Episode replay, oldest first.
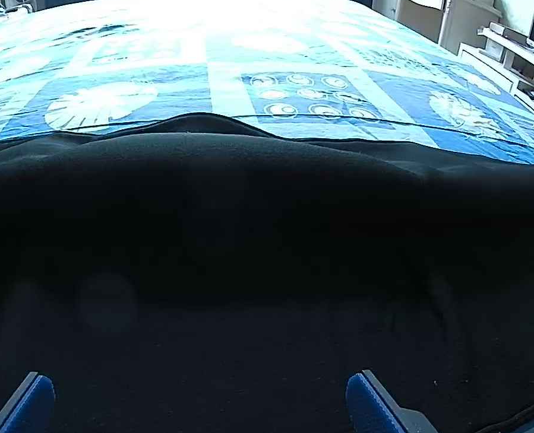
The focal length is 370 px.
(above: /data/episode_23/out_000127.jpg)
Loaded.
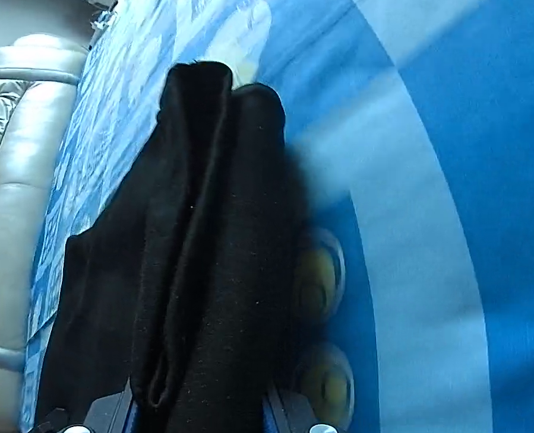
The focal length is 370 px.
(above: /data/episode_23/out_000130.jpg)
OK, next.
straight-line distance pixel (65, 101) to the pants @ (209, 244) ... 160 centimeters.
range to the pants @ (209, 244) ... 11 centimeters.
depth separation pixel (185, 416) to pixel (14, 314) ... 82 centimeters.
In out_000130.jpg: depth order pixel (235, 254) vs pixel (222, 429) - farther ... Pixel (235, 254).
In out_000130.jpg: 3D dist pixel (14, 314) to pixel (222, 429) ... 115 centimeters.
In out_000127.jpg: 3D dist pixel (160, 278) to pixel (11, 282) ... 8 centimeters.
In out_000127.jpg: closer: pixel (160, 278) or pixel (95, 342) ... Pixel (95, 342).
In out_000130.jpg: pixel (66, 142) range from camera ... 119 centimeters.
